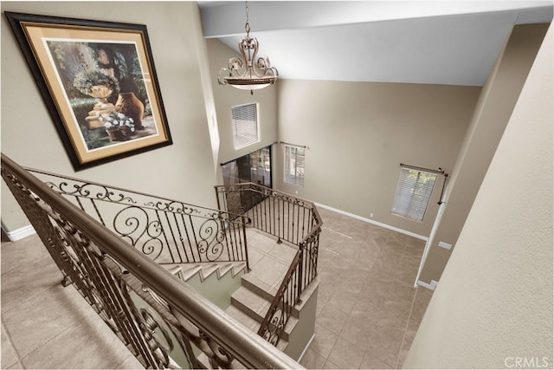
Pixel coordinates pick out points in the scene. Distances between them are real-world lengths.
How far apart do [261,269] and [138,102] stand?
9.64 ft

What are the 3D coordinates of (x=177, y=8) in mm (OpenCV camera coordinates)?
(-1386, -2470, 3287)

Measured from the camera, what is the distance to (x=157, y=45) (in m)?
3.12

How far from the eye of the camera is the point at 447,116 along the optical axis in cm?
521

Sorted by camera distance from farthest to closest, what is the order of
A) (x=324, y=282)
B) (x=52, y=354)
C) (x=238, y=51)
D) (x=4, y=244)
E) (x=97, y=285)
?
(x=238, y=51) > (x=324, y=282) > (x=4, y=244) > (x=52, y=354) > (x=97, y=285)

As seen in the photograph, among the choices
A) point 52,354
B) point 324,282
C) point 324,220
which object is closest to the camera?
point 52,354

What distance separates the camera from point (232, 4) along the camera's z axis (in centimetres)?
378

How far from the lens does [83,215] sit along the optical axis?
2.45ft

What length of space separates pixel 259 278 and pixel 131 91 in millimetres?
3083

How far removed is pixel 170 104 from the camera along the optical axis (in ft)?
11.3

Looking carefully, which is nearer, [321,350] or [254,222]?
[321,350]

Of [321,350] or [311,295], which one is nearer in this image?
[311,295]

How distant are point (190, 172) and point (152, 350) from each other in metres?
3.25

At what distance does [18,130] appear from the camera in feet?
7.33

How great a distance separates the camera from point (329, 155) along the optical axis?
23.5 ft

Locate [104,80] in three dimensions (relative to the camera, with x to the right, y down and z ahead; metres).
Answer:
(-1.99, -1.20, 2.70)

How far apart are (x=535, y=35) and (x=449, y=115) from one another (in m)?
2.50

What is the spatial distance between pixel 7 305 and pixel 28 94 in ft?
6.21

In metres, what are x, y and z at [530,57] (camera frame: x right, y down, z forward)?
(3.08, -1.55, 2.86)

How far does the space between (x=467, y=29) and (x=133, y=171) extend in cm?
505

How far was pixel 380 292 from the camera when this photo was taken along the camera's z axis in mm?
4801

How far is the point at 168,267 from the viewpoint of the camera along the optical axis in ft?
8.86

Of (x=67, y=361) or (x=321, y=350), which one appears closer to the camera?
(x=67, y=361)
